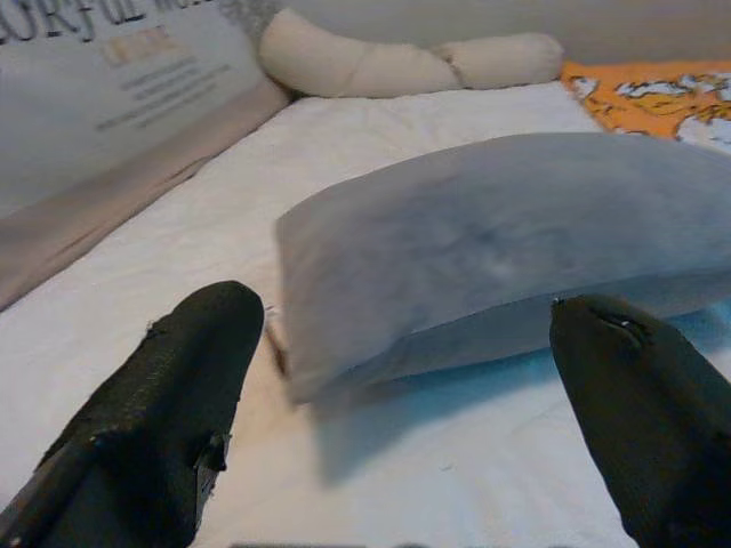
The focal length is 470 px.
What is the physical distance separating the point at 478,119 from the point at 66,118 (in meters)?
0.691

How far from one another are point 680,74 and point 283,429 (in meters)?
1.068

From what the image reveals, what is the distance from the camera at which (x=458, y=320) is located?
28.6cm

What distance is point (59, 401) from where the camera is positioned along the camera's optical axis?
402mm

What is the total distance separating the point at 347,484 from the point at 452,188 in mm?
215

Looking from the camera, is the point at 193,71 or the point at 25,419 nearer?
the point at 25,419

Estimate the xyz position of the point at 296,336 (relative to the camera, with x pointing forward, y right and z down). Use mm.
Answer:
(284, -46, 39)

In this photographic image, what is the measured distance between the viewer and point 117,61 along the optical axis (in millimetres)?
718

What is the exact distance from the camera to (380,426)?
0.351 metres

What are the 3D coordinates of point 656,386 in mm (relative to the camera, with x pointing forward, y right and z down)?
(69, 42, 17)

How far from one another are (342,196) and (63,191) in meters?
0.463

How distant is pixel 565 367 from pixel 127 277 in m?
0.579

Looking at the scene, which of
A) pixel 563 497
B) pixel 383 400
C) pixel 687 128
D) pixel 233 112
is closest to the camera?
pixel 563 497

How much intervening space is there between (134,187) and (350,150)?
0.367 metres

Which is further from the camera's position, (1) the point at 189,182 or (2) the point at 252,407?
(1) the point at 189,182

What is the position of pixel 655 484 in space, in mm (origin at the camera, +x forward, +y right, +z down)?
(68, 41, 31)

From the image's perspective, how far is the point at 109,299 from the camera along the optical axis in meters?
0.528

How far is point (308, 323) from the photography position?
0.932ft

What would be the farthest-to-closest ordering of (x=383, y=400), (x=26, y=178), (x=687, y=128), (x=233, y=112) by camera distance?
(x=233, y=112), (x=687, y=128), (x=26, y=178), (x=383, y=400)

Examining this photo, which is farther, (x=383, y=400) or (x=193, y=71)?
(x=193, y=71)

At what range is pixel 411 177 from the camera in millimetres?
350

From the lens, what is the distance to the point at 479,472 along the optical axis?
0.318 m

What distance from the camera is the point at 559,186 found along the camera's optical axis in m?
0.319
